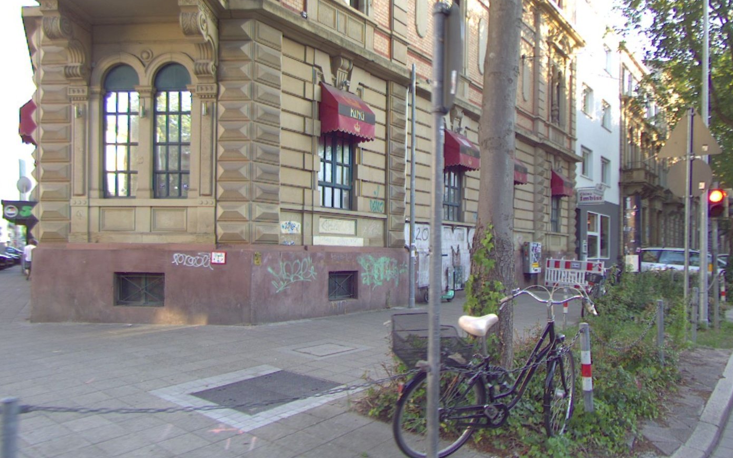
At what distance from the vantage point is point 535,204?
19.0 metres

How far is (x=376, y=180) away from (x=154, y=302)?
523cm

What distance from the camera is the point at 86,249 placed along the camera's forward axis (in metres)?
8.59

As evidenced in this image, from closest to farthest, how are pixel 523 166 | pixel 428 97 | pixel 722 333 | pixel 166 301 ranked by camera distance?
1. pixel 428 97
2. pixel 166 301
3. pixel 722 333
4. pixel 523 166

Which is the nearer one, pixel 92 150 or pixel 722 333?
pixel 92 150

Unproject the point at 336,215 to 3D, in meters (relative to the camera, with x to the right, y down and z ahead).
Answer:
(-0.61, -0.26, 10.42)

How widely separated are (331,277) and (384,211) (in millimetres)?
2140

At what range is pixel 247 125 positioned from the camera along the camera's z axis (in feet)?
28.3

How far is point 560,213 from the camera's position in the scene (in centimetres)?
2164

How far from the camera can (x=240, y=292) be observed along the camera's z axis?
8.43 meters

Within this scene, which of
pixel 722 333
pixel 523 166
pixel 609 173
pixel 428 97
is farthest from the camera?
pixel 609 173

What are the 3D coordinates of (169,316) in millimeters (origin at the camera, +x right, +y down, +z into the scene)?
(-3255, 1381, 8434)

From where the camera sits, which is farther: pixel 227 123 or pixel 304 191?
pixel 304 191

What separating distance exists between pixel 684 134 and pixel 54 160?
10178mm

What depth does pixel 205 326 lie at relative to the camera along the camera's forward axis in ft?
26.0

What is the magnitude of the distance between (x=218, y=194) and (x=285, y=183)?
4.28 ft

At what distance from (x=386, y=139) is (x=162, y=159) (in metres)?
4.93

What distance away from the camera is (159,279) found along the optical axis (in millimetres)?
8696

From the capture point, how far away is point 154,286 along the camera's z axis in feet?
28.6

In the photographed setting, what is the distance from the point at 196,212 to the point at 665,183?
7516mm

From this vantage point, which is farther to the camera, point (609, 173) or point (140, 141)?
point (609, 173)

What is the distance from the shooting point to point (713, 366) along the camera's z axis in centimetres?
673

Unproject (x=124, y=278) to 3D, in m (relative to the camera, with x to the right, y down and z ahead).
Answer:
(-4.18, 0.81, 8.81)
